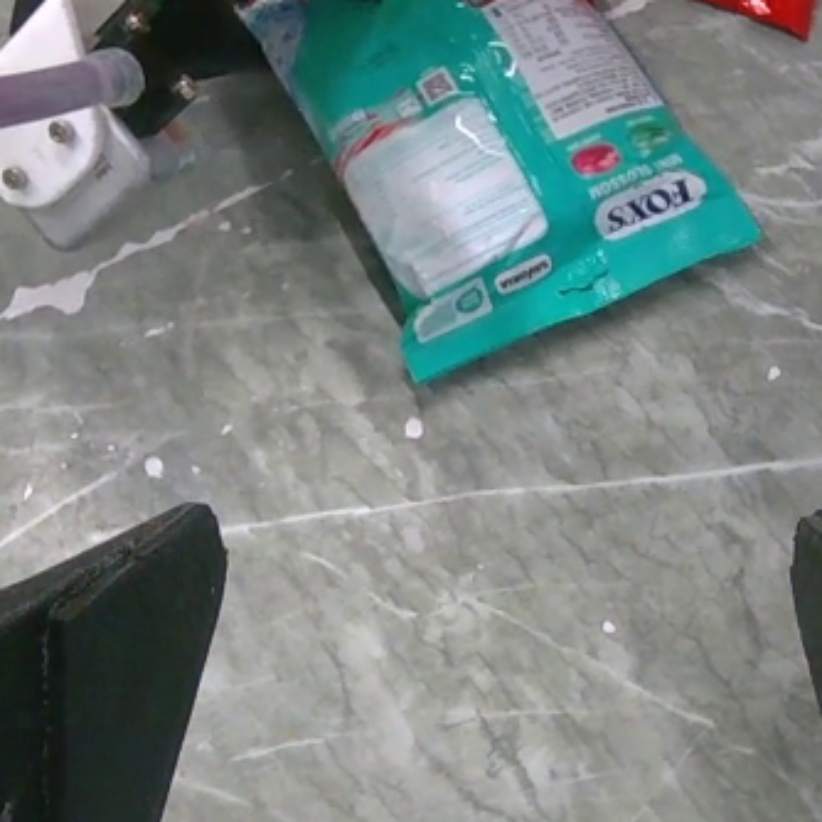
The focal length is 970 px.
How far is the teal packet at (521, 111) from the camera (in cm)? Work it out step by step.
Actual span ~ 12.0 cm
Edges: (348, 193), (633, 59)
Apparent span = sqrt((633 - 348)**2 + (193 - 59)**2) = 315 px
Depth = focal length * actual span / apparent span = 970 * 12.0 / 315 = 37.0 cm
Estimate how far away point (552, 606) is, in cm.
33.1
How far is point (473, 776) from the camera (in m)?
0.317
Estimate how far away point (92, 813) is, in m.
0.104
